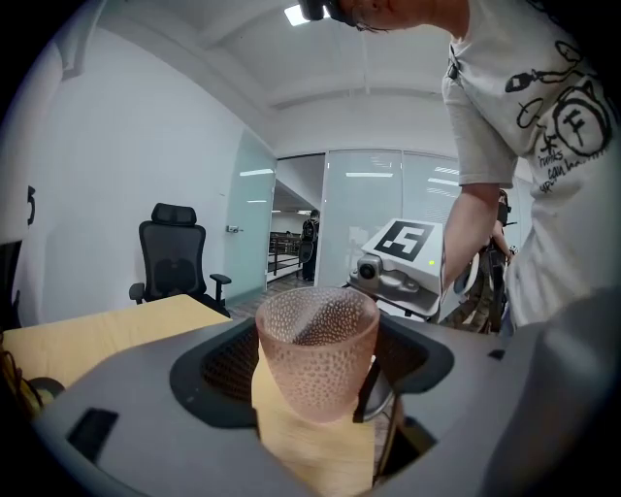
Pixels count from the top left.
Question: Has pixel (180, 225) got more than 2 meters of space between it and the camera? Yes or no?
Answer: No

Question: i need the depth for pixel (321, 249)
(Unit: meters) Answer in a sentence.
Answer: The distance between the lens and pixel (321, 249) is 2.06 meters.

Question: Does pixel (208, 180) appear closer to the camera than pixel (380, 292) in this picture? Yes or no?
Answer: No

